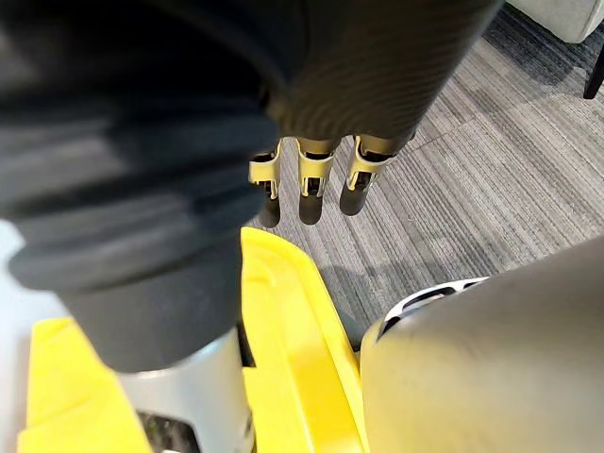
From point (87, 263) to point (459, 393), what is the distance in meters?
0.16

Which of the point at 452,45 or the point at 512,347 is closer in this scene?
the point at 452,45

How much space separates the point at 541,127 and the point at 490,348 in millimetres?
624

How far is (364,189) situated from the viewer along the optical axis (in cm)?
15.4

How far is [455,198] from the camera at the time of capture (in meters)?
0.56

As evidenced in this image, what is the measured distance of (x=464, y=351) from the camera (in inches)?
5.36

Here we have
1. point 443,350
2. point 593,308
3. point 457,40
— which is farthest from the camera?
point 443,350

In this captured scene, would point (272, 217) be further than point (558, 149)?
No

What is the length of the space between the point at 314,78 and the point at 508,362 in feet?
0.44

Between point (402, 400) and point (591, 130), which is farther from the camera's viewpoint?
point (591, 130)

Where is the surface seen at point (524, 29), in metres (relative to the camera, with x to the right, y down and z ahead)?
(0.502, -0.456, 0.609)

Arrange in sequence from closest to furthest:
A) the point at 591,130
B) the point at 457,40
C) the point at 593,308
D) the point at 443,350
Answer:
the point at 457,40, the point at 593,308, the point at 443,350, the point at 591,130

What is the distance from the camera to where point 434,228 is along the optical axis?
558mm

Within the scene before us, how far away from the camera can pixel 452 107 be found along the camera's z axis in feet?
2.04

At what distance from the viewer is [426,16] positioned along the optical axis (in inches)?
2.11

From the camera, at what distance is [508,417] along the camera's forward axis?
0.387 feet

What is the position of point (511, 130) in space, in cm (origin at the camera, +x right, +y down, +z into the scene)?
(42.8, -21.3, 56.0)

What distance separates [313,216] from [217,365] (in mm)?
121

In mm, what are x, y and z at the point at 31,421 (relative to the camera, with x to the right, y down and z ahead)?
(-241, 168, 255)

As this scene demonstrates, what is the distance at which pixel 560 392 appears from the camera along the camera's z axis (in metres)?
0.10

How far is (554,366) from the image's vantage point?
0.341 feet

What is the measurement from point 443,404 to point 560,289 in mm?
70

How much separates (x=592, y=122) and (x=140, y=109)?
2.501ft
